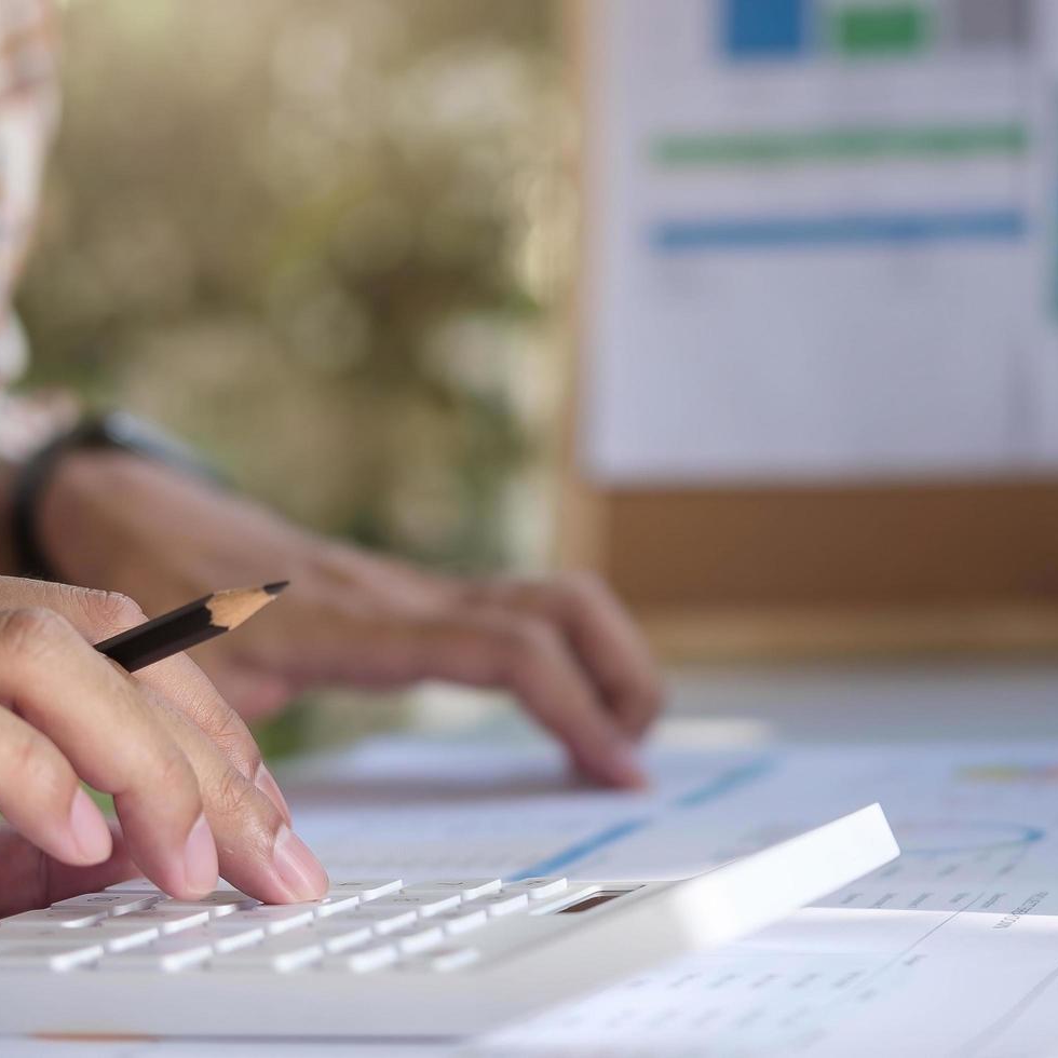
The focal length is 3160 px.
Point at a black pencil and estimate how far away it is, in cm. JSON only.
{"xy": [185, 627], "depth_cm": 55.2}
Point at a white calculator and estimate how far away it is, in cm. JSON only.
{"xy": [337, 949], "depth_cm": 51.0}
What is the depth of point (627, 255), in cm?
123.3
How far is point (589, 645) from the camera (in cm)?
84.4
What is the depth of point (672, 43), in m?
1.231
